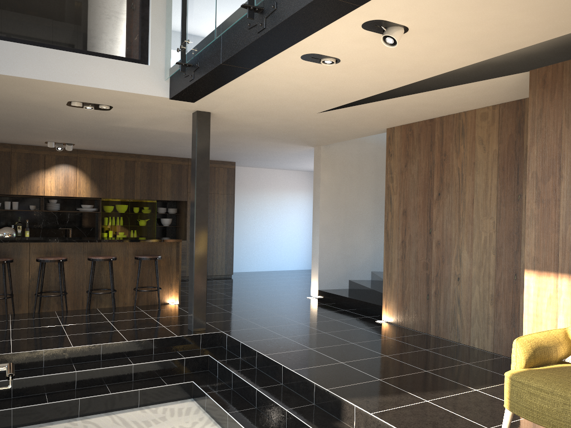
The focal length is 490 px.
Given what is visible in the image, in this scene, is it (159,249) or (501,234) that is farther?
(159,249)

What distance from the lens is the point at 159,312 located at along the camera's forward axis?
7180mm

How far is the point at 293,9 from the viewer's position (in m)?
3.07

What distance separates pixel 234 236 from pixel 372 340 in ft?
23.6

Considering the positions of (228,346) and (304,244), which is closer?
(228,346)

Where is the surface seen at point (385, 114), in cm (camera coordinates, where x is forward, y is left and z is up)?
(600, -121, 129)

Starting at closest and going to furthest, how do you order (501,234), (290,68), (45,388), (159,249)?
(290,68), (45,388), (501,234), (159,249)

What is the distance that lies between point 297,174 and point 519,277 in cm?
879

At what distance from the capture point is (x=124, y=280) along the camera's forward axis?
7558 mm

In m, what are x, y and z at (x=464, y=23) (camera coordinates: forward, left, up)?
(3.20, -1.15, 1.27)

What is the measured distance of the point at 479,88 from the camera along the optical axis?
4730mm

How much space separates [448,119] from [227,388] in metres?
3.99

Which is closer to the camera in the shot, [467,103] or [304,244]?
[467,103]

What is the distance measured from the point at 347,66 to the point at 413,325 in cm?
365

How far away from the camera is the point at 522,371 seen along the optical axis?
303cm

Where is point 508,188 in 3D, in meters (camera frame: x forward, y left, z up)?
(5.21, -2.35, 0.34)

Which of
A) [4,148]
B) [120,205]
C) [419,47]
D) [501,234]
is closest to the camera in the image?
[419,47]

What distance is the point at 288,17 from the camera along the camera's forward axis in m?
3.12

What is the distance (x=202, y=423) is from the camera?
15.3 ft

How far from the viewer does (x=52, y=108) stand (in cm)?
606

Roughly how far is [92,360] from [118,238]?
2.78m

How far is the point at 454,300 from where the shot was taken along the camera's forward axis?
19.1 feet

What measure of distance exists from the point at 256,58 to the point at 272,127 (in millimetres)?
3127
